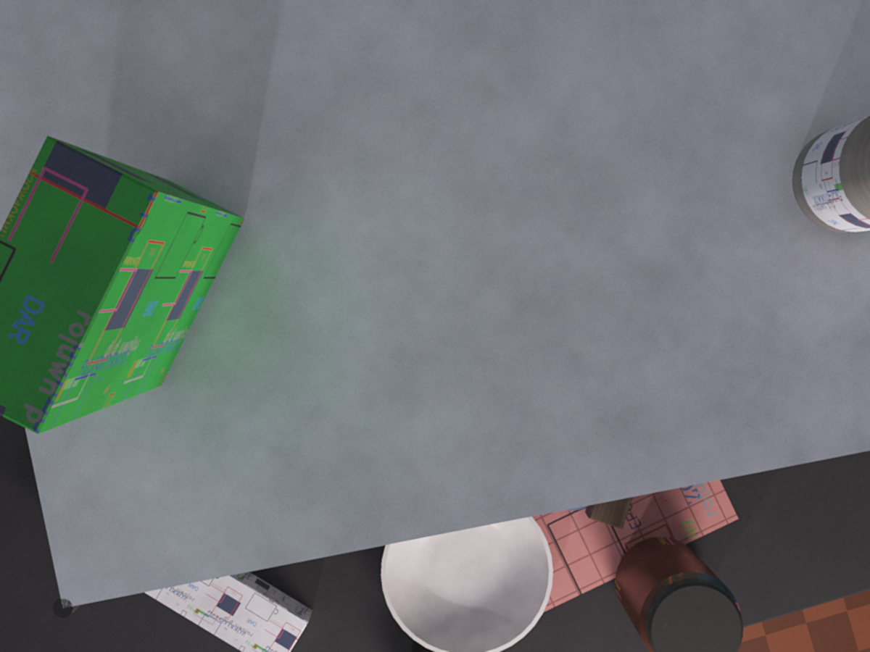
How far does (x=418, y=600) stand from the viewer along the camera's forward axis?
100.6 cm

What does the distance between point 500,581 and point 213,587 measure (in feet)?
0.72

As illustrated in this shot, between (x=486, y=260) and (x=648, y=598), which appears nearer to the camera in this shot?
(x=486, y=260)

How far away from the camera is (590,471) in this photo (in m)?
0.58

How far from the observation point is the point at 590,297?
57.8 cm

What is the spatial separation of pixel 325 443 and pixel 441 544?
0.45 meters

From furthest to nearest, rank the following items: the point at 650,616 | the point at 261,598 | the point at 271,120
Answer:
the point at 261,598 > the point at 650,616 > the point at 271,120

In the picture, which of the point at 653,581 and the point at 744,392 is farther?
the point at 653,581

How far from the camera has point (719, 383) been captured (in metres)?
0.58

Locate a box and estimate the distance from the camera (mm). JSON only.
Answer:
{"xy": [98, 283], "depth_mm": 397}

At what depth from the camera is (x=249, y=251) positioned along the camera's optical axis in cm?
57.8

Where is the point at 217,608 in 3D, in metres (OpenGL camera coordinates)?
(-0.163, -0.212, -0.981)

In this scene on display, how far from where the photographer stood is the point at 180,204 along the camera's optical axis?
0.43 metres

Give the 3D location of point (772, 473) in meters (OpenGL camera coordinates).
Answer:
(0.262, -0.115, -1.013)

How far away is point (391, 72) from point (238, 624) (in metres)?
0.54

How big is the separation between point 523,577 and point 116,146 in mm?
551

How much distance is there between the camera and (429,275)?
0.58 meters

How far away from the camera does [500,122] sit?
575 mm
